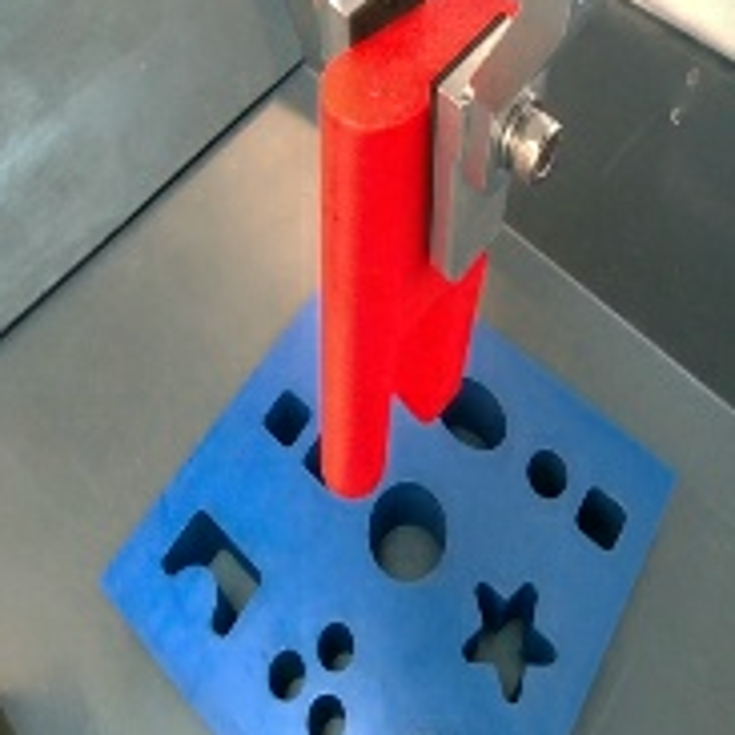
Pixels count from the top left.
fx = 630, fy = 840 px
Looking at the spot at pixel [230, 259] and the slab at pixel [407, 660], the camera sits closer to the slab at pixel [407, 660].
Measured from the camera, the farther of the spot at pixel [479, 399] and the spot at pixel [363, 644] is the spot at pixel [479, 399].
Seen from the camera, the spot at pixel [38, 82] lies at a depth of 45.9 centimetres.
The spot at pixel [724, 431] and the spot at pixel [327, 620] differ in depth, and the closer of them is the spot at pixel [327, 620].
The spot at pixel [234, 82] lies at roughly 53.8 centimetres from the camera.
